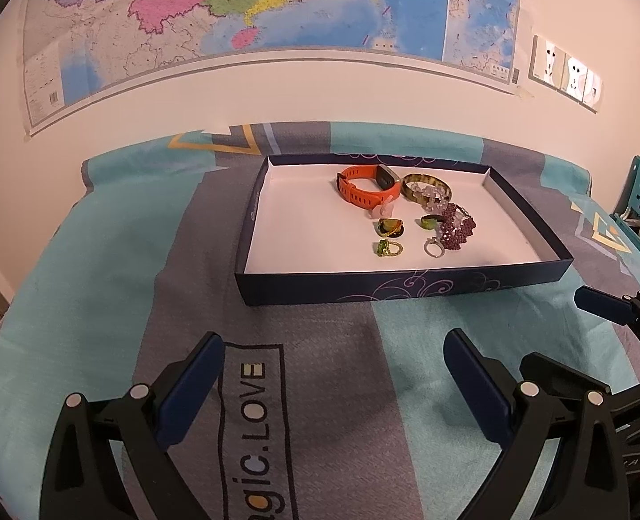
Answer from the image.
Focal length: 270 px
1. How far away does the spot at (x=465, y=348) sit from the point where this was shot?
8.8 centimetres.
2. From this vantage point, how far off is the cloth near (x=256, y=435)?
12.3 centimetres.
3. Which is closest to the camera between the spot at (x=363, y=148) and the shallow dark blue box near (x=313, y=287)?
The shallow dark blue box near (x=313, y=287).
4. Could you figure out which of the spot at (x=341, y=247) and the spot at (x=261, y=78) is farther away?
The spot at (x=261, y=78).
